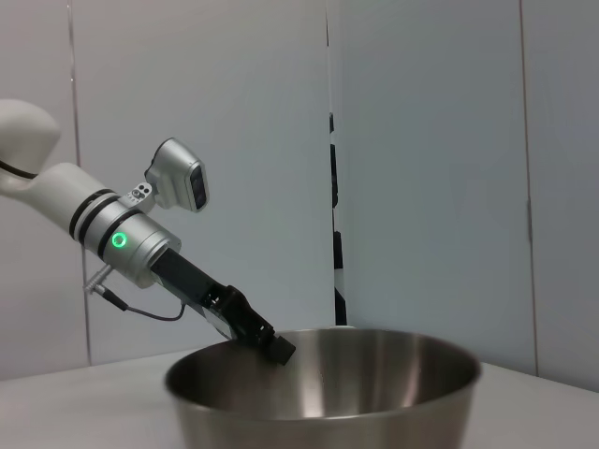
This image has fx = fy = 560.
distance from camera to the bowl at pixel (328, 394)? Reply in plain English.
498 millimetres.
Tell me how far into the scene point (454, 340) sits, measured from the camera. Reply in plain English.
Approximately 786 millimetres.
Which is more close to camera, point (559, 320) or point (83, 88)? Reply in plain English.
It looks like point (559, 320) is nearer.
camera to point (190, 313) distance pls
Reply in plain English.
863 millimetres.
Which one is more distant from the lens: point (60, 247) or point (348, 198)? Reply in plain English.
The farther one is point (348, 198).
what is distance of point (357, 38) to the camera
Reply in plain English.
915 millimetres from the camera.
